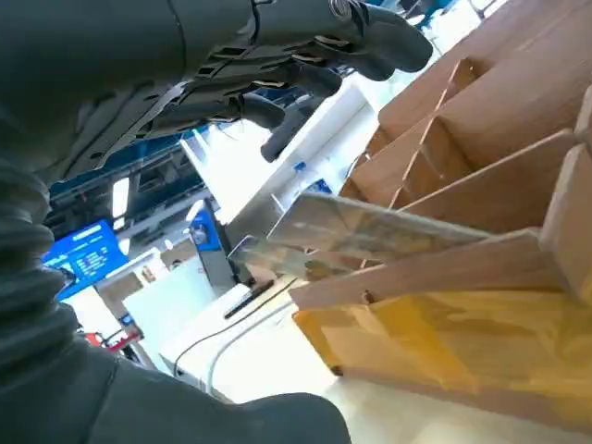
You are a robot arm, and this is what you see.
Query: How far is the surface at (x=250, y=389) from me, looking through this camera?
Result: The camera is 35.6 centimeters from the surface at (x=250, y=389).
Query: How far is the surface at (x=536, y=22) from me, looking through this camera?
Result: The camera is 19.2 centimeters from the surface at (x=536, y=22).
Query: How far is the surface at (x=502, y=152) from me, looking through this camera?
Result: The camera is 19.4 centimeters from the surface at (x=502, y=152).
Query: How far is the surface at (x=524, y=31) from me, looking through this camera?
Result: The camera is 19.9 centimeters from the surface at (x=524, y=31).
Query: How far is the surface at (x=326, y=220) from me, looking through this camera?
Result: The camera is 12.1 centimeters from the surface at (x=326, y=220).
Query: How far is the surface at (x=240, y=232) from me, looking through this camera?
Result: The camera is 141.9 centimeters from the surface at (x=240, y=232).
